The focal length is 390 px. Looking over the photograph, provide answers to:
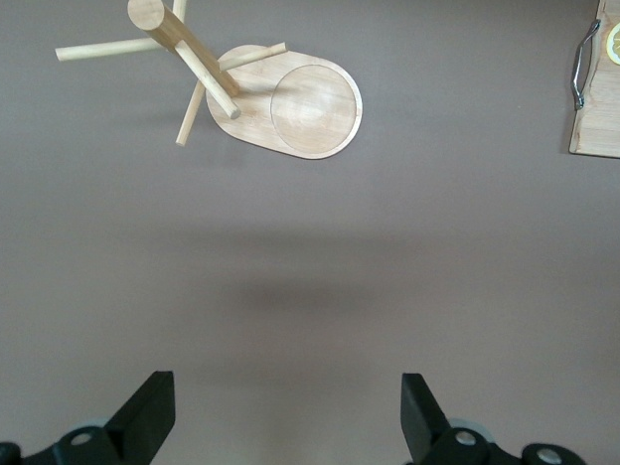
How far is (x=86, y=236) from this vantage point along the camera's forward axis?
574 mm

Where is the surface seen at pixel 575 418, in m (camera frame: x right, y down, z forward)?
(0.449, 0.315, 0.638)

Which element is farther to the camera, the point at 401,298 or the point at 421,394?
the point at 401,298

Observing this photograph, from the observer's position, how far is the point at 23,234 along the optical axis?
1.878 feet

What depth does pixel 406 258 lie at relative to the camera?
582 millimetres

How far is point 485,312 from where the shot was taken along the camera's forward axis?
0.600 meters

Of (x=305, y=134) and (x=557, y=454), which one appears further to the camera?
(x=305, y=134)

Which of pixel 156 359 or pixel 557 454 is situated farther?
pixel 156 359

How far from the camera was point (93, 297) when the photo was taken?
591mm

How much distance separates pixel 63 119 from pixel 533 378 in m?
0.822

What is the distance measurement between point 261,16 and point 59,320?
1.785ft

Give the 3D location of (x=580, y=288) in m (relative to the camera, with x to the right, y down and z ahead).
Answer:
(0.425, 0.088, 0.594)

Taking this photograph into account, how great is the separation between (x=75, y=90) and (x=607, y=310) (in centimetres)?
86.5

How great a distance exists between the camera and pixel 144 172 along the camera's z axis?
556 mm

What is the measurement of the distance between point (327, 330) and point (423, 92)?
1.245ft

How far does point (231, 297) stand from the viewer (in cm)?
59.3

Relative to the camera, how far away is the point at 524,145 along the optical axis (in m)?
0.551

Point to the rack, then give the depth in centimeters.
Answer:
(290, 100), 53.0 centimeters
